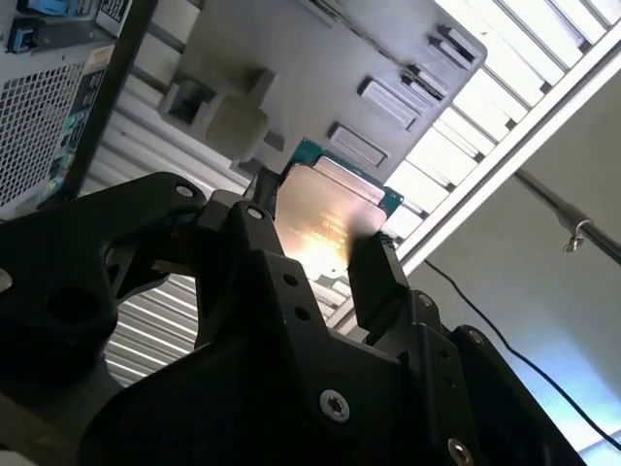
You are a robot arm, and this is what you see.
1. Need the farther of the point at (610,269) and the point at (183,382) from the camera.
point at (610,269)
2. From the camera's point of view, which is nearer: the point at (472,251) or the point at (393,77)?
point at (393,77)
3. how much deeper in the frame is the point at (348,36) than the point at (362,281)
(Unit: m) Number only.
0.178
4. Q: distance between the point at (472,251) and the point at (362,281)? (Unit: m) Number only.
1.428
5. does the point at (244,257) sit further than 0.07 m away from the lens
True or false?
True
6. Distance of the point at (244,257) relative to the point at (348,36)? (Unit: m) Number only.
0.285
